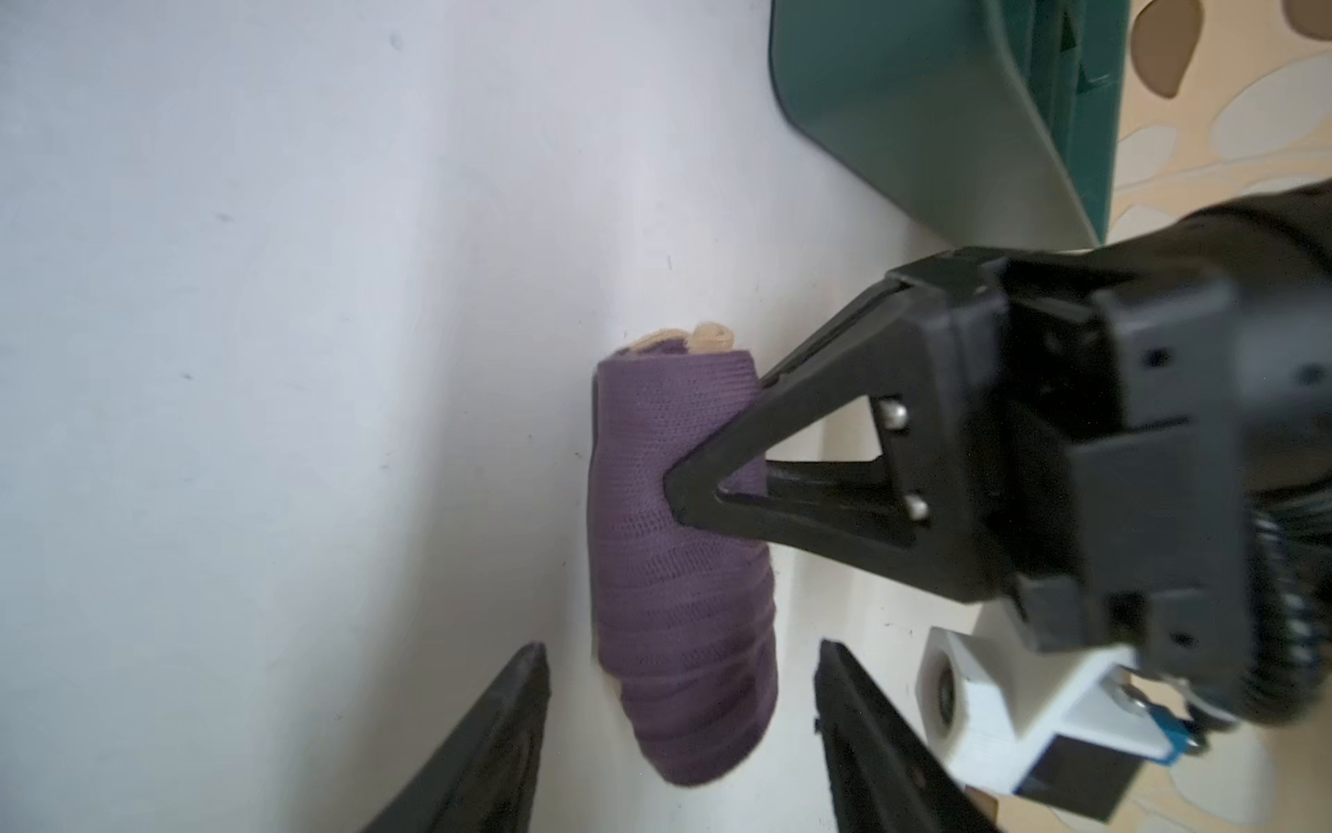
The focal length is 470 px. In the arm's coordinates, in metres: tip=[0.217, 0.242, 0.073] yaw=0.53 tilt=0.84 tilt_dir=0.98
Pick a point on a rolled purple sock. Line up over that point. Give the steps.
Rolled purple sock: at (670, 620)
Going straight down, the gripper lands at: (523, 565)
Gap right in the picture ≈ 0.023 m
Gap up in the picture ≈ -0.010 m
Picture right, in the arm's axes = (cos(yaw), sin(yaw)) = (cos(0.53), sin(0.53)) = (0.863, 0.506)
Picture up, in the arm's axes = (-sin(yaw), cos(yaw)) = (-0.506, 0.863)
Move = gap right * picture right + gap up * picture up = 0.023 * (0.863, 0.506) + (-0.010) * (-0.506, 0.863) = (0.025, 0.003) m
Goal = tip + move = (0.217, 0.242) + (0.025, 0.003) = (0.242, 0.245) m
Distance to move = sqrt(0.025^2 + 0.003^2) = 0.025 m
Lined up to begin with (within 0.02 m)? 0.025 >= 0.02, so no
